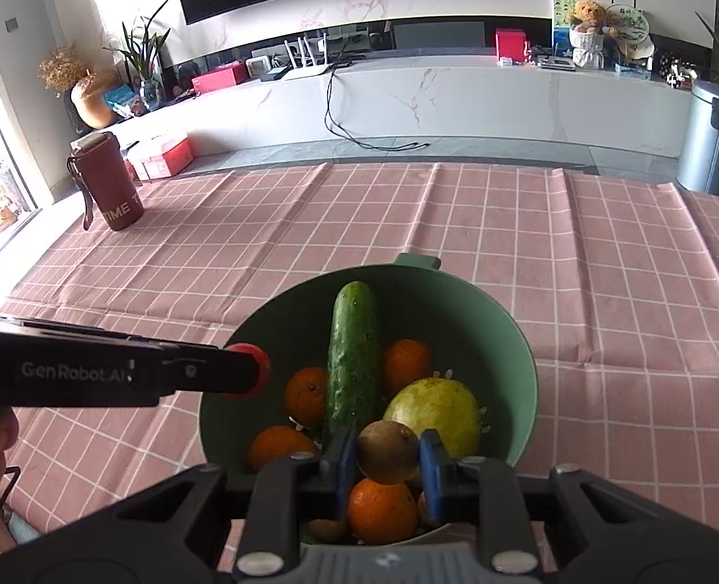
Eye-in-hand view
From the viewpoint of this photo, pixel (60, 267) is 603mm away.
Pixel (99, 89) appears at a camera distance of 1917mm.
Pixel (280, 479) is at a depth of 82mm.
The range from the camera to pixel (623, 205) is 453mm.
